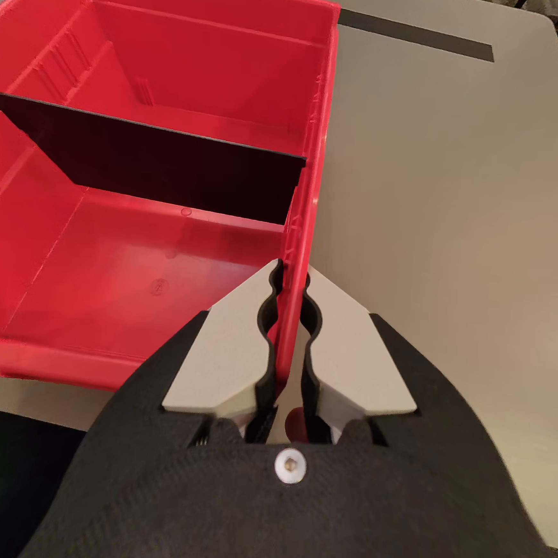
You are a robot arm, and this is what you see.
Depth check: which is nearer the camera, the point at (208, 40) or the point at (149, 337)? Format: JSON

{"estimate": "point at (149, 337)"}

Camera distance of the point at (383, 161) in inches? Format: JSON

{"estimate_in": 11.3}

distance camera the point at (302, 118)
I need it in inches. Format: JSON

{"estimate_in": 10.8}

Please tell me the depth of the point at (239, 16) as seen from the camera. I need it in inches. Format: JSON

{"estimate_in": 8.7}

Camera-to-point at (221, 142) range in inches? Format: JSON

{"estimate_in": 6.4}

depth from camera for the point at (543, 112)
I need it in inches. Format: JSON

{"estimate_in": 13.3}

